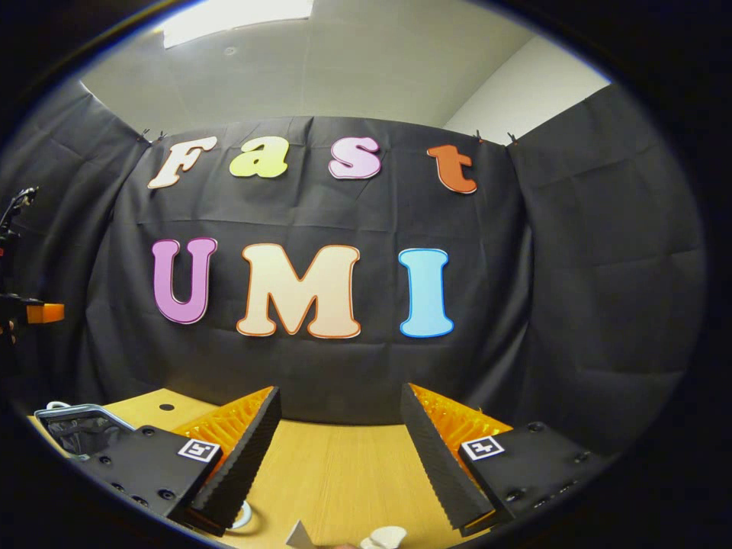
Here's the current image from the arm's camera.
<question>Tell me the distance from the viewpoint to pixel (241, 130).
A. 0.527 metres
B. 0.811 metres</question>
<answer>B.</answer>
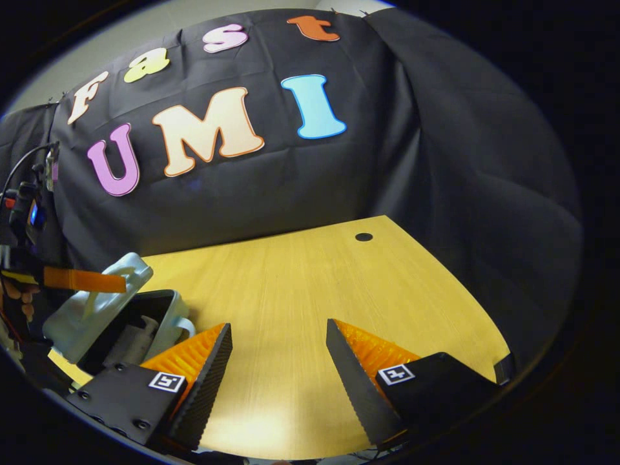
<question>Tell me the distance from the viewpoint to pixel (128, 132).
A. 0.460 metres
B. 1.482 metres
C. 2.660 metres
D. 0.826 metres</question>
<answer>A.</answer>
